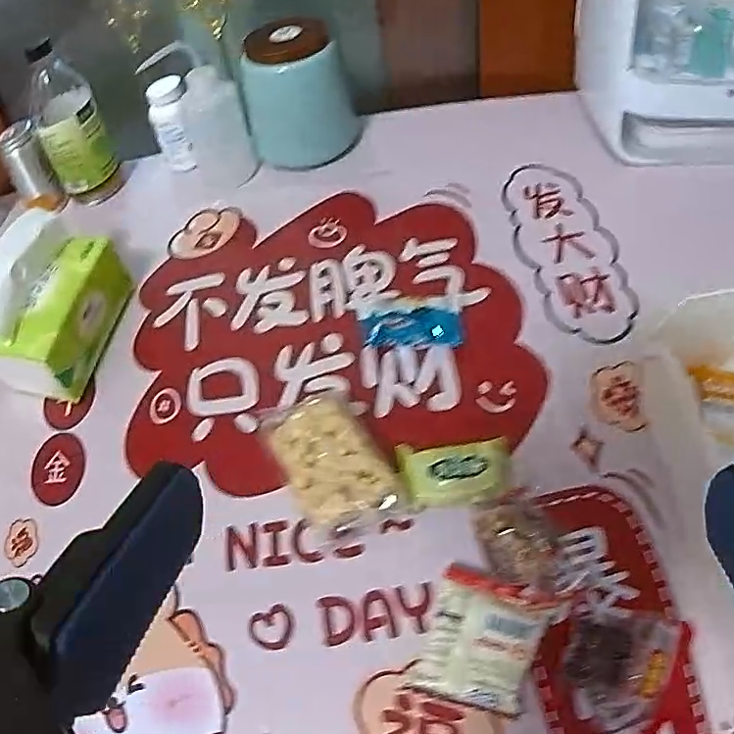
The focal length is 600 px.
Question: Someone behind the camera has a finger on the green packet at (464,471). Should I tell them to slide it right or left to reach the teal canister?
Answer: Left

Question: If a cloth were dragged sideways across the view toward the left, which would be the final one it met, the green packet at (464,471) or the teal canister?
Answer: The teal canister

Question: If one were laid flat on top of the other, which could end up completely hidden from above, the green packet at (464,471) or the teal canister?
Answer: The green packet

Question: Scanned at equal distance, which of the teal canister or the green packet at (464,471) would fill more pixels of a time-of-flight sensor's image?
Answer: The teal canister

